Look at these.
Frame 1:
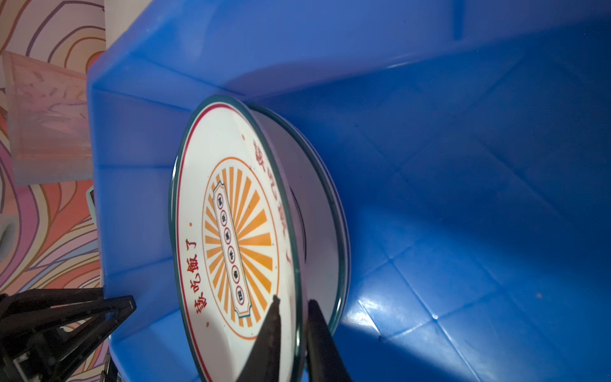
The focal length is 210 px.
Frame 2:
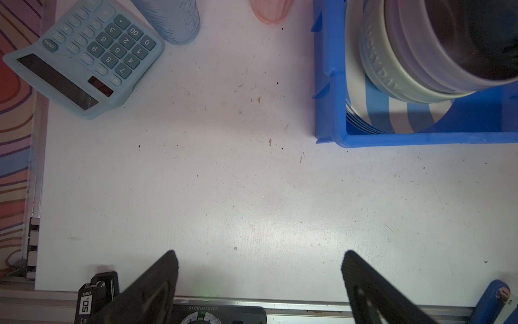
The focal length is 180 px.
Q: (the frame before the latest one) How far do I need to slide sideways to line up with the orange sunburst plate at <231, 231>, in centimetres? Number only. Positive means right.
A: -4.5
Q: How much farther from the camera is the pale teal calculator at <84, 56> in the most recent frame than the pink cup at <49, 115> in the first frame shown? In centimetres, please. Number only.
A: 5.6
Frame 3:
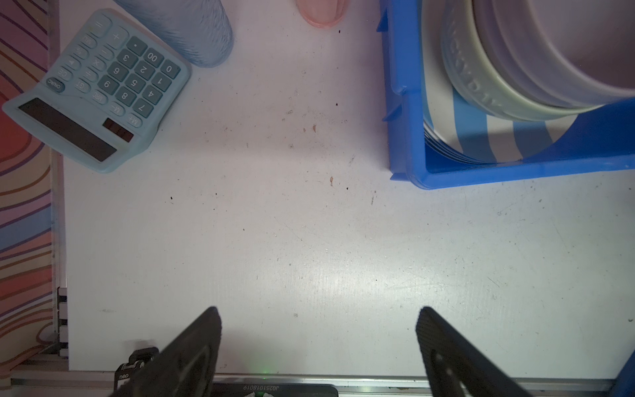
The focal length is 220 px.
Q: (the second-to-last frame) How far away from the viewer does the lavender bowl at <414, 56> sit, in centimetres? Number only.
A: 16.2
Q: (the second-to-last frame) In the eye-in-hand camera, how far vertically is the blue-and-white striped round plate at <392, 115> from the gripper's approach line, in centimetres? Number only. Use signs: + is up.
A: +2.5
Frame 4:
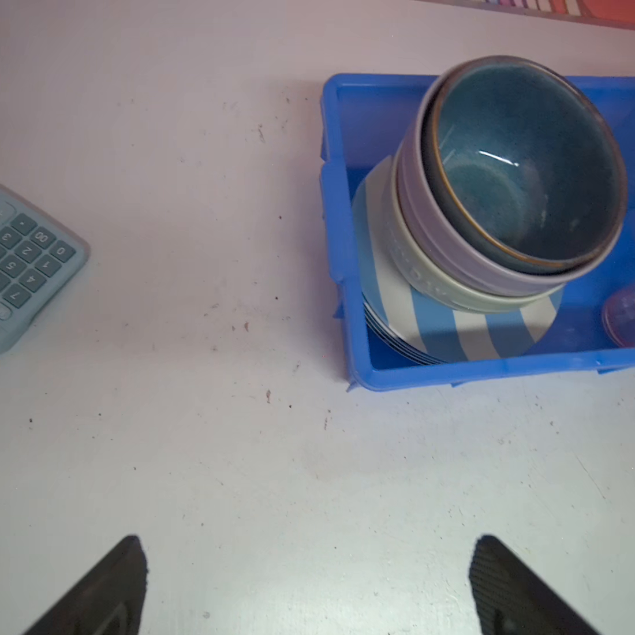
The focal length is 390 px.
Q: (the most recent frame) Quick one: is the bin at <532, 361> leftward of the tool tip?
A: no
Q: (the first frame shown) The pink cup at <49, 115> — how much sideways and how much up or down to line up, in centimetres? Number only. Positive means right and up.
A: -20.9, +5.8
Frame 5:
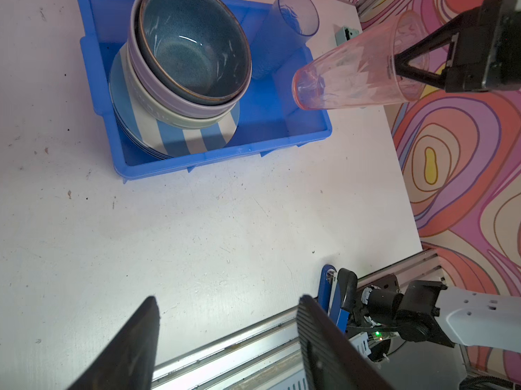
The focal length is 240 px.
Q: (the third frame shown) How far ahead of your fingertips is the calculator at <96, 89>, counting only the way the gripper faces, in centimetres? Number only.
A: 20.6
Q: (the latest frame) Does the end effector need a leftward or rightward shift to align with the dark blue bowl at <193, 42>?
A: left
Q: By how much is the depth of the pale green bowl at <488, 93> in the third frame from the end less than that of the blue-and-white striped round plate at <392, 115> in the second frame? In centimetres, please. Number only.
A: 8.4
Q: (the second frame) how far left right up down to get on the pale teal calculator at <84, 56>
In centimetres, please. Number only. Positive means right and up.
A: -23.2, +9.4
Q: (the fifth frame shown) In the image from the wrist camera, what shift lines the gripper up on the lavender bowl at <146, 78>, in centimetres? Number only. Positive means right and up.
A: -8.5, +6.2
